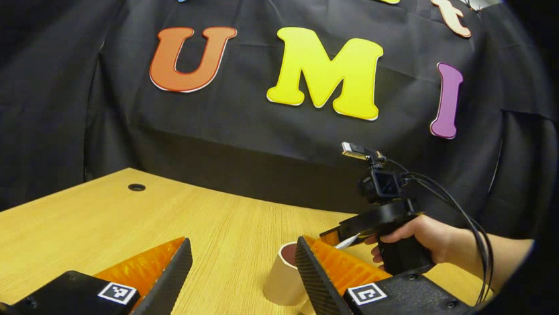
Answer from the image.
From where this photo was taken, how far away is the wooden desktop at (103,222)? Approx. 296 mm.
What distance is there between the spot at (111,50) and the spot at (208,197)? Approx. 686 mm.
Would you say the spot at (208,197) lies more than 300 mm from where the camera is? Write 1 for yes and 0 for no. 1
